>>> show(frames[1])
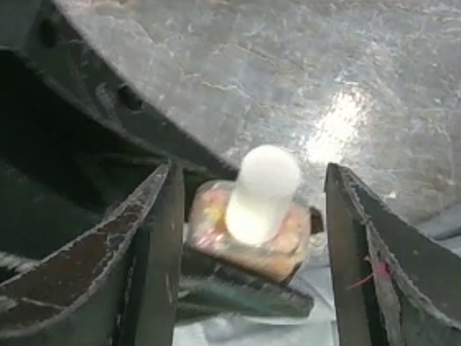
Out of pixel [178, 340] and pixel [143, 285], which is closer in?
pixel [143, 285]

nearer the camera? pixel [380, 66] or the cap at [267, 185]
cap at [267, 185]

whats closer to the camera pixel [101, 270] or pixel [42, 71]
pixel [101, 270]

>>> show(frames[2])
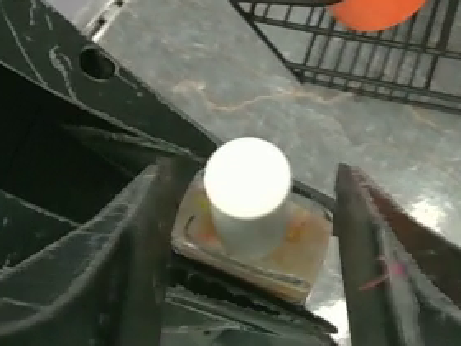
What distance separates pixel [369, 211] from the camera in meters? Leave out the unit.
0.112

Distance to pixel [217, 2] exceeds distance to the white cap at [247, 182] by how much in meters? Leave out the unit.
0.537

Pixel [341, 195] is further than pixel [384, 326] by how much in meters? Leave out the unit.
0.043

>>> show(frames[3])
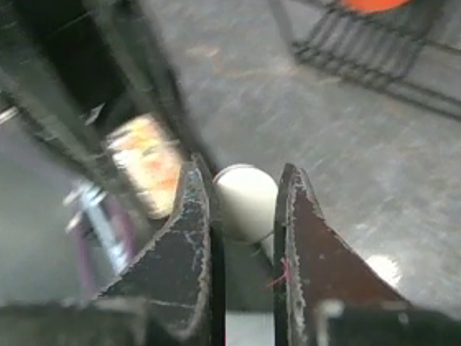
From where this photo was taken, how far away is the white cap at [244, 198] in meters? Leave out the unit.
0.128

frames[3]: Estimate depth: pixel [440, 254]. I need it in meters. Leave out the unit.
0.574

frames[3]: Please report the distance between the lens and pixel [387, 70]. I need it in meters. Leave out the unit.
0.652

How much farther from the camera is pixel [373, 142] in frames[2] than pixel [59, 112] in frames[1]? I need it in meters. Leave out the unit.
0.370

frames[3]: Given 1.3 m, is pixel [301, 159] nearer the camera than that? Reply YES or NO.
YES

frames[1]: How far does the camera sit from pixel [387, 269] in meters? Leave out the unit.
0.089

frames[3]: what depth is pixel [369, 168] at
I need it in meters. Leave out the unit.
0.624

